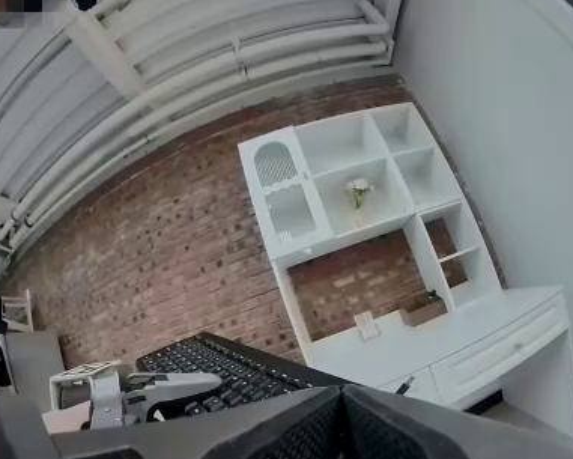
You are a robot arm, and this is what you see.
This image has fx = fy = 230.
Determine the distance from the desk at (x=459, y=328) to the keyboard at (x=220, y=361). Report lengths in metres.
Around 0.783 m
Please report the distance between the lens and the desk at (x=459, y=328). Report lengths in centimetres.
Around 59.3 cm
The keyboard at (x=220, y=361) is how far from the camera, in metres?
Around 0.287 m
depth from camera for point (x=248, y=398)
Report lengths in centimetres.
Around 19.8 cm
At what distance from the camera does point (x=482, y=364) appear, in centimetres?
Around 41.9 cm
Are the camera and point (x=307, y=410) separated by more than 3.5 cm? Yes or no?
Yes
